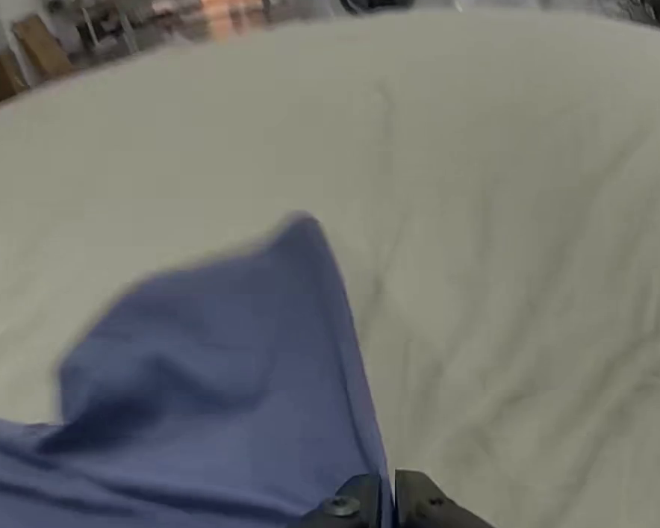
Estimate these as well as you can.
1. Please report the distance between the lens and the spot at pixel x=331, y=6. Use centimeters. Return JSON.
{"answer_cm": 173.1}
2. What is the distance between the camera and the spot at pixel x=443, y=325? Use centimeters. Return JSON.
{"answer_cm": 20.7}
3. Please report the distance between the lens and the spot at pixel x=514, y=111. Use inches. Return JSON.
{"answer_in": 14.1}
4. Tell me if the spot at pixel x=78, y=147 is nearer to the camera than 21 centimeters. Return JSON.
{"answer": false}
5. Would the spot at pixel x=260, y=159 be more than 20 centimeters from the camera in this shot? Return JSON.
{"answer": true}
